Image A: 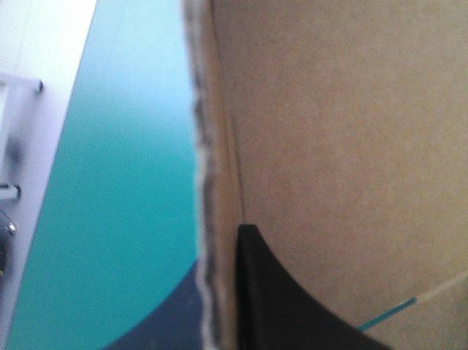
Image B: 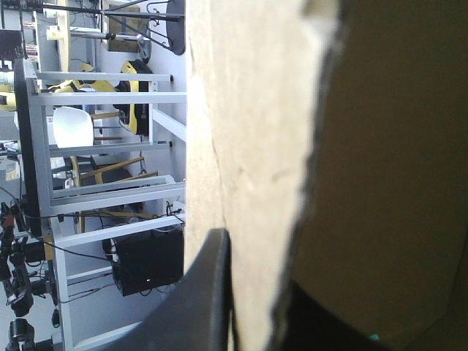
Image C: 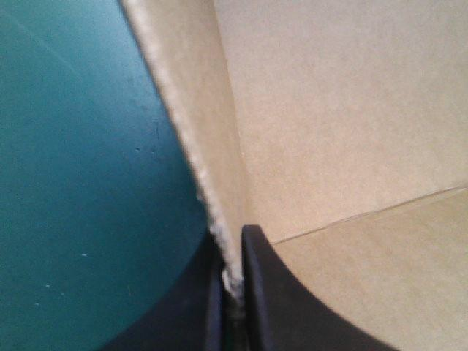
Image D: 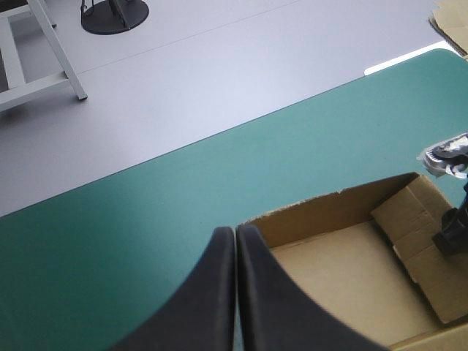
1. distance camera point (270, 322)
Somewhere near 0.066 meters.
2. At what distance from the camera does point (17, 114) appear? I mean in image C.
0.228 meters, roughly.
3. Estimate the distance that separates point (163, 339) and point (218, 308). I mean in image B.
Looks like 0.015 meters.
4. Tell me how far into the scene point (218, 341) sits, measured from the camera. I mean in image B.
About 0.062 meters from the camera.
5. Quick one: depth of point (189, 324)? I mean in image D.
About 0.066 meters.
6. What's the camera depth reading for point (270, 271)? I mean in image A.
It's about 0.087 meters away.
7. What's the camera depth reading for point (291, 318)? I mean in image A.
Maybe 0.067 meters.
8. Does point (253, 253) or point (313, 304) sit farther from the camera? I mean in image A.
Point (253, 253) is further.
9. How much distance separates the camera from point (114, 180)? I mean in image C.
Around 0.239 meters.
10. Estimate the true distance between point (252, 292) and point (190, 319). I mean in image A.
~0.017 meters
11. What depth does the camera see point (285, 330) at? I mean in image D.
Approximately 0.063 meters.
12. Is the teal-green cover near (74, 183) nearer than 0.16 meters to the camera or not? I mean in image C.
No.
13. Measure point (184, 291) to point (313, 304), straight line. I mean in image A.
Roughly 0.027 meters.
